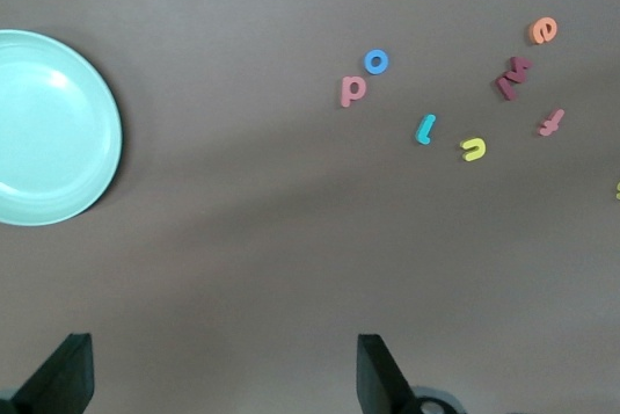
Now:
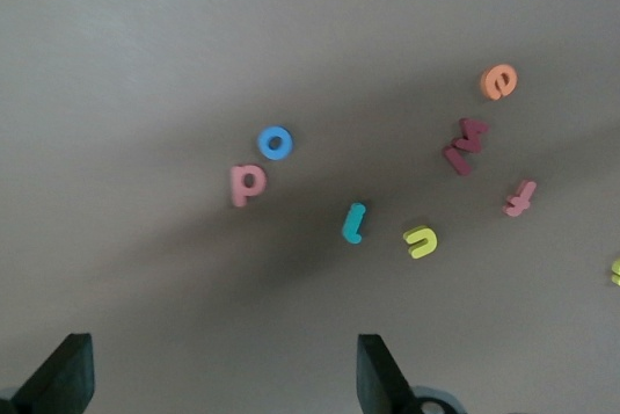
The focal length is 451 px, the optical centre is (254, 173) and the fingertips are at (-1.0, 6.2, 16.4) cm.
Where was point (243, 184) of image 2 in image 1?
[349, 90]
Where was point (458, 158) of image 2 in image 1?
[507, 86]
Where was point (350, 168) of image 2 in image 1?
[427, 86]
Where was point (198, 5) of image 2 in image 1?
out of view
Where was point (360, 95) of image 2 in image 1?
[441, 31]
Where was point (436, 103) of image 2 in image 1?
[494, 43]
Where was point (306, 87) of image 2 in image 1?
[403, 22]
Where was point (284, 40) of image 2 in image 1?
out of view
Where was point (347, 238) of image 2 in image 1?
[419, 139]
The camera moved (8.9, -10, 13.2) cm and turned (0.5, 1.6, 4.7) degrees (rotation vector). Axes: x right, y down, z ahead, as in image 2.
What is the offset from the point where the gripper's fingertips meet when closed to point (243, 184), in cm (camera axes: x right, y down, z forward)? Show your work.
Same point in image 1: (349, 90)
Lens distortion: small
Without the rotation = (349, 90) rotated by (-0.5, -1.6, -4.7) degrees = (329, 88)
Parallax in y = 88 - 184 = -96 px
Pixels from centre = 88 - 173 = -85 px
Depth = (focal length * move down - pixels from centre * move ahead) / parallax = (451 * (-10) - (-85) * 13.2) / (-96) = (-4510 - (-1122)) / (-96) = -3388 / (-96) = 35.3 cm
Right of the camera = (x - centre x) * depth / focal length = (243 - 254) * 35.3 / 451 = -0.9 cm
Down from the camera = (y - centre y) * depth / focal length = (184 - 173) * 35.3 / 451 = 0.9 cm
Offset = (right, down, depth) - fingertips = (-0.9, 0.9, 35.3) - (-1.0, 6.2, 16.4) = (0.1, -5.3, 18.9) cm
Would the fingertips close on that exact spot? no
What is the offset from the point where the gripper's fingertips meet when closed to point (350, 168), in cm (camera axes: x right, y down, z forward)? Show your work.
Same point in image 1: (427, 86)
Lens distortion: small
Without the rotation = (427, 86) rotated by (-0.5, -1.6, -4.7) degrees = (405, 78)
Parallax in y = 78 - 168 = -90 px
Pixels from centre = 78 - 173 = -95 px
Depth = (focal length * move down - pixels from centre * move ahead) / parallax = (451 * (-10) - (-95) * 13.2) / (-90) = (-4510 - (-1254)) / (-90) = -3256 / (-90) = 36.2 cm
Right of the camera = (x - centre x) * depth / focal length = (350 - 254) * 36.2 / 451 = 7.7 cm
Down from the camera = (y - centre y) * depth / focal length = (168 - 173) * 36.2 / 451 = -0.4 cm
Offset = (right, down, depth) - fingertips = (7.7, -0.4, 36.2) - (-1.0, 6.2, 16.4) = (8.7, -6.6, 19.8) cm
Would the fingertips close on that exact spot? no
